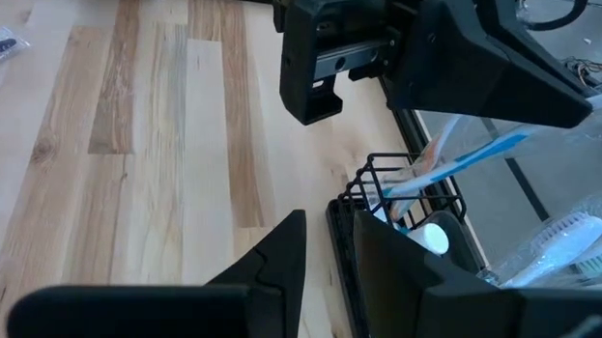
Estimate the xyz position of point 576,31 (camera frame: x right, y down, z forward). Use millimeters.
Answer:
(2713, -1357, 3075)

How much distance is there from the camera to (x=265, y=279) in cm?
6.0

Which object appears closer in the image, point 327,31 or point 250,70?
point 327,31

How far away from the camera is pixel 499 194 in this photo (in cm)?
165.4

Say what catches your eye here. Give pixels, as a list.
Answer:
- wrapped blue-and-white toothbrush (456, 162)

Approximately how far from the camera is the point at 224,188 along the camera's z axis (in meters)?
0.313

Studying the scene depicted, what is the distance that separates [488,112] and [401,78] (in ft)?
0.144

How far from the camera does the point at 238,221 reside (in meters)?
0.298

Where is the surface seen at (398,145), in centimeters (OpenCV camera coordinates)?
(12.6, -3.1, 40.5)

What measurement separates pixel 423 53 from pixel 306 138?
9.29 inches

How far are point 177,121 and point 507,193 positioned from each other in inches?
72.22

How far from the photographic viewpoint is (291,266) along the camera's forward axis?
0.067m

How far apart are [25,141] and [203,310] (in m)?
0.353

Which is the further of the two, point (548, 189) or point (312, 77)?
point (548, 189)

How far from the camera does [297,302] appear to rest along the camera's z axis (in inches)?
3.06

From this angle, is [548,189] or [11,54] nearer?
[11,54]

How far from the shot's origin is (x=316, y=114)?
0.493ft

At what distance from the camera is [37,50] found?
34.4cm
